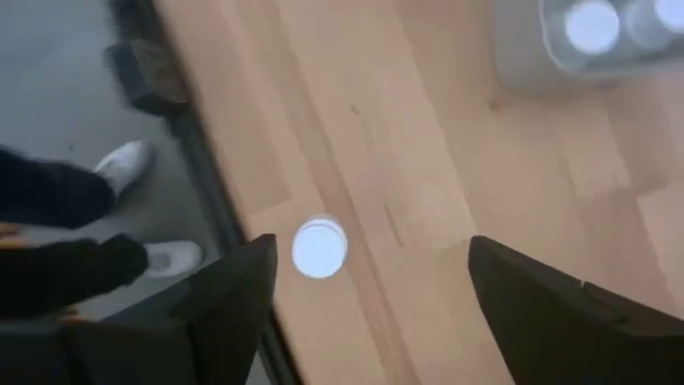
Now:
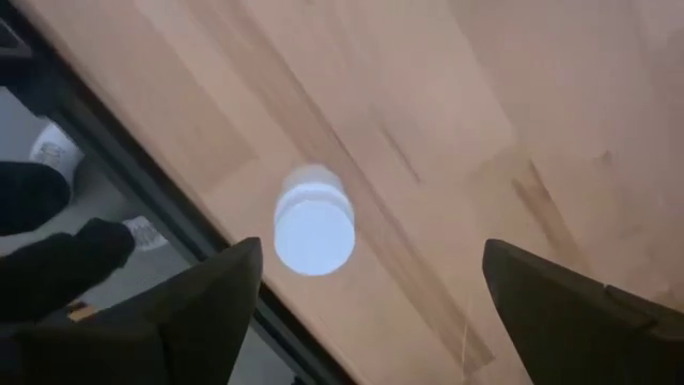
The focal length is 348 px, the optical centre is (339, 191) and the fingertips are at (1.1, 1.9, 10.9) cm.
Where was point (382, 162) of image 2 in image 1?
[377, 224]
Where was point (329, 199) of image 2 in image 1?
[334, 228]
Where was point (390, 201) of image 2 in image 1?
[376, 255]
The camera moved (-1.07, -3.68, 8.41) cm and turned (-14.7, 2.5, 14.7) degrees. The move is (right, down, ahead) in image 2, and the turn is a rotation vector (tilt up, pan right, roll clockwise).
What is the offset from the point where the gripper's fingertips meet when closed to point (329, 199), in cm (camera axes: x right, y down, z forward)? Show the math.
Same point in image 1: (334, 228)
Lens distortion: small
Without the rotation = (334, 228) rotated by (14.7, -2.5, -14.7) degrees = (317, 141)
Disparity in y = 141 - 199 = -58 px
Pixels from centre = 141 - 191 = -50 px
Depth = (focal length * move down - pixels from centre * move ahead) / disparity = (348 * (-3.68) - (-50) * 8.41) / (-58) = (-1280.64 - (-420.5)) / (-58) = -860.14 / (-58) = 14.8 cm
Right of the camera = (x - centre x) * depth / focal length = (329 - 339) * 14.8 / 348 = -0.4 cm
Down from the camera = (y - centre y) * depth / focal length = (199 - 191) * 14.8 / 348 = 0.3 cm
From the fingertips = (right, down, depth) - fingertips = (-0.4, 0.3, 14.8) - (1.1, 1.9, 10.9) = (-1.5, -1.6, 3.9) cm
Would closing now pinch that exact spot? no
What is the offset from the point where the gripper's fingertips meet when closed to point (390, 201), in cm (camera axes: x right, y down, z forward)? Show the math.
Same point in image 1: (376, 255)
Lens distortion: small
Without the rotation = (376, 255) rotated by (14.7, -2.5, -14.7) degrees = (364, 156)
Disparity in y = 156 - 201 = -45 px
Pixels from centre = 156 - 191 = -35 px
Depth = (focal length * move down - pixels from centre * move ahead) / disparity = (348 * (-3.68) - (-35) * 8.41) / (-45) = (-1280.64 - (-294.35)) / (-45) = -986.29 / (-45) = 21.9 cm
Right of the camera = (x - centre x) * depth / focal length = (390 - 339) * 21.9 / 348 = 3.2 cm
Down from the camera = (y - centre y) * depth / focal length = (201 - 191) * 21.9 / 348 = 0.6 cm
From the fingertips = (right, down, depth) - fingertips = (3.2, 0.6, 21.9) - (1.1, 1.9, 10.9) = (2.1, -1.3, 11.0) cm
Would closing now pinch that exact spot? no
